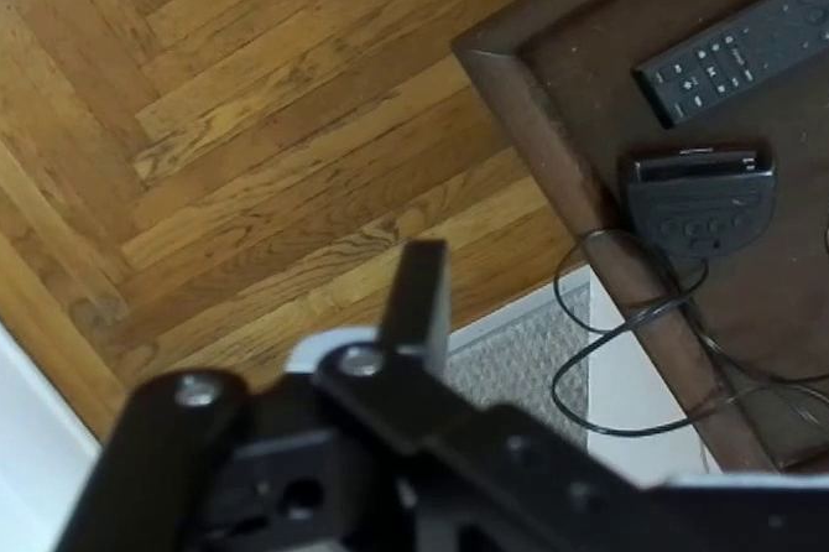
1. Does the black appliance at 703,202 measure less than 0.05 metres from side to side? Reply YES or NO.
NO
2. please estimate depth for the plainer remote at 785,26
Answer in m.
0.539
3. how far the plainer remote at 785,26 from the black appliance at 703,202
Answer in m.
0.117
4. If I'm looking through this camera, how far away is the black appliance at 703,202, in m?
0.564
